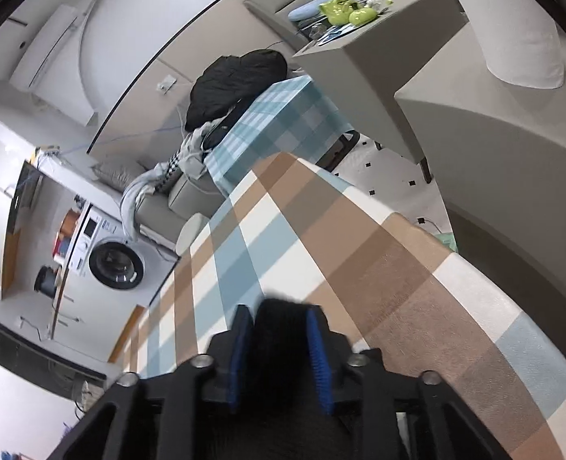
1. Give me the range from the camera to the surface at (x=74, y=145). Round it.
roughly 158 cm
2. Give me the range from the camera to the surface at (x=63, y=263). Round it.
roughly 150 cm
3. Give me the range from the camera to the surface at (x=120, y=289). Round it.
roughly 168 cm
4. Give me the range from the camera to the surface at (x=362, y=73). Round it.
roughly 45 cm
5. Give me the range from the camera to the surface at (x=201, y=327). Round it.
roughly 33 cm
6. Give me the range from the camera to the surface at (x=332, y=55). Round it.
roughly 48 cm
